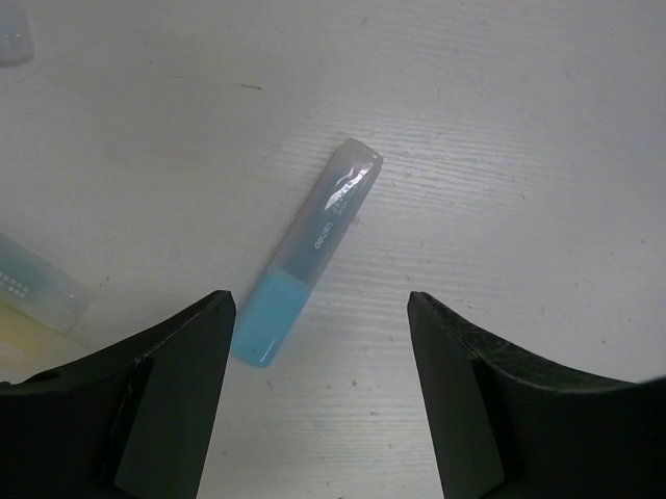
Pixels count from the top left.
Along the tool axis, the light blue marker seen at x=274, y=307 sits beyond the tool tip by 18 millimeters.
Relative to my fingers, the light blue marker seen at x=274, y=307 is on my left.
